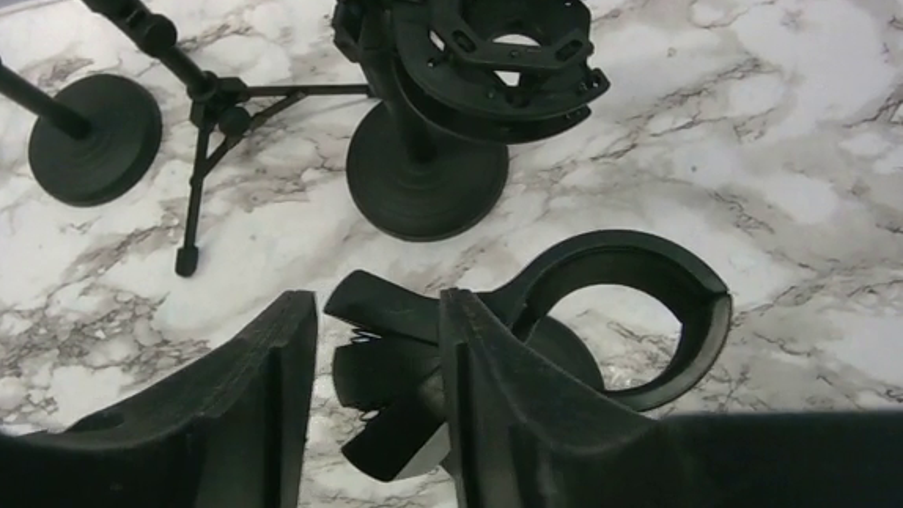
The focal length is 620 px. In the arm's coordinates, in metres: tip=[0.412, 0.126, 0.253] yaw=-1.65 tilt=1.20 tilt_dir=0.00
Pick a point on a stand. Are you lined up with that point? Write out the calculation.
Stand: at (96, 134)
Going straight down, the gripper lands at: (390, 315)
Error right in the image ≈ -0.280 m
Error up in the image ≈ 0.188 m
Image right, in the arm's axes = (cos(yaw), sin(yaw)) = (cos(-1.65), sin(-1.65)) = (-0.079, -0.997)
Image up, in the arm's axes = (-sin(yaw), cos(yaw)) = (0.997, -0.079)
Move = error right × image right + error up × image up = -0.280 × (-0.079, -0.997) + 0.188 × (0.997, -0.079) = (0.210, 0.264) m
Target = tip + move = (0.412, 0.126) + (0.210, 0.264) = (0.622, 0.390) m
Length of the move = √(0.210² + 0.264²) = 0.337 m
Lined up (within 0.02 m)? 0.337 ≥ 0.02, so no
